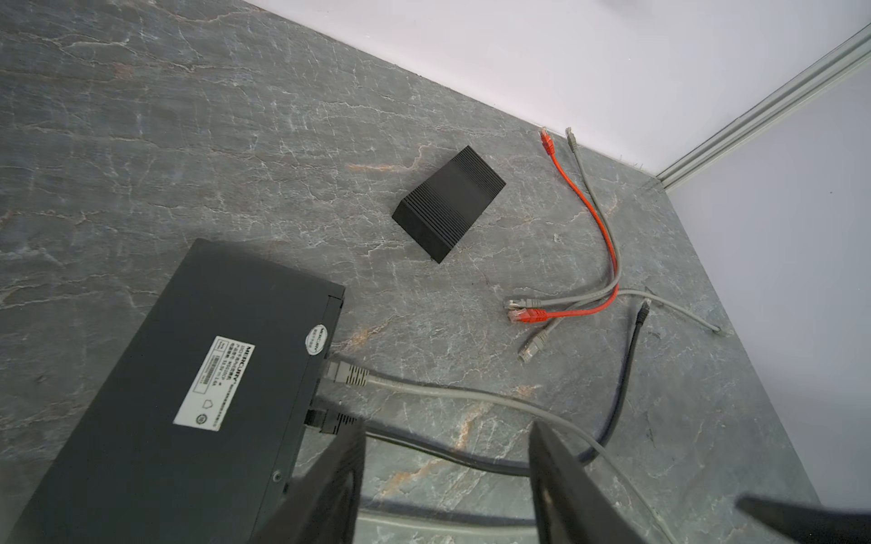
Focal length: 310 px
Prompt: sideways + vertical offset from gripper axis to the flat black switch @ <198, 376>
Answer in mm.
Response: Left 138 mm; down 44 mm.

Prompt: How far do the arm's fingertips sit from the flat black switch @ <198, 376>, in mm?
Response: About 161 mm.

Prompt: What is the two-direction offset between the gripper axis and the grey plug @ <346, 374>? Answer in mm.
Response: Left 67 mm; down 77 mm.

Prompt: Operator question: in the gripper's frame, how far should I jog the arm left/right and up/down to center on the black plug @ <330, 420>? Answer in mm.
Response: Left 72 mm; down 88 mm.

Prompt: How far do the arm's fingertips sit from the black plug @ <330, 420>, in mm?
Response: About 138 mm.

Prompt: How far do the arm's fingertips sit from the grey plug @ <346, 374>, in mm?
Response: About 147 mm.

